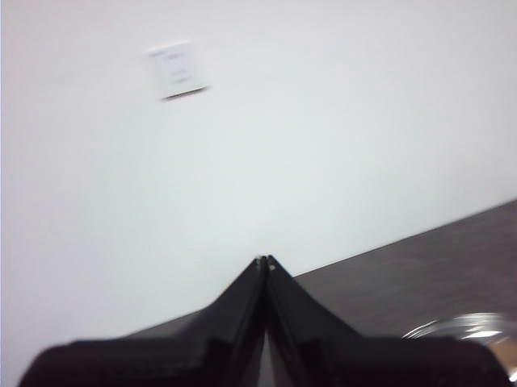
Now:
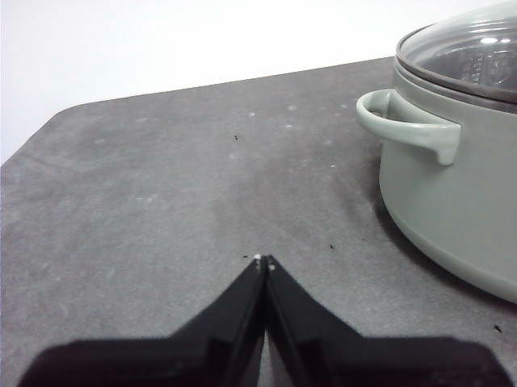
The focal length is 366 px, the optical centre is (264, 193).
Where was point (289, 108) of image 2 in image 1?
hidden
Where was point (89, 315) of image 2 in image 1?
out of view
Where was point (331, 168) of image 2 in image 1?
out of view
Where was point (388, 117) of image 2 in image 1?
out of view
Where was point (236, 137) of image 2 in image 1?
out of view
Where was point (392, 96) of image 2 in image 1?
out of view
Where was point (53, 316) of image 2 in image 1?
out of view
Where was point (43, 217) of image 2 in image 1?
out of view
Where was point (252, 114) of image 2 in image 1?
hidden
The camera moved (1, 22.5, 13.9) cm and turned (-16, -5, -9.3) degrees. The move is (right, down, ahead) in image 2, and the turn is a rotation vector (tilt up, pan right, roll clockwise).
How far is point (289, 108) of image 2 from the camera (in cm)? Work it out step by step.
In image 1: hidden, so can't triangulate
Estimated depth ≈ 58.3 cm
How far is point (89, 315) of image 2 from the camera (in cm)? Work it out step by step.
In image 1: out of view, so can't triangulate
Estimated depth ≈ 28.1 cm
